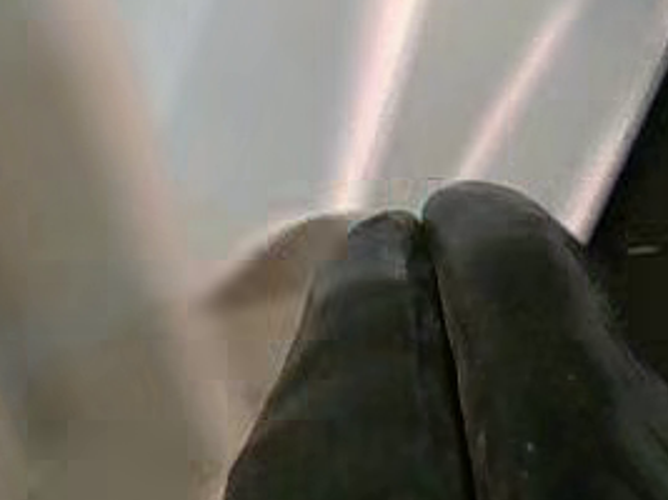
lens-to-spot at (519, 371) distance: 6.6 centimeters
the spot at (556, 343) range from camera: 6.7 centimeters
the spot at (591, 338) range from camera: 6.8 centimeters
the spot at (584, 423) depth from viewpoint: 6.2 centimeters
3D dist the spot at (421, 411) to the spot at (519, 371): 0.7 centimeters
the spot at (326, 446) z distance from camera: 6.4 centimeters
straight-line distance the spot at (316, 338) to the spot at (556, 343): 1.8 centimeters
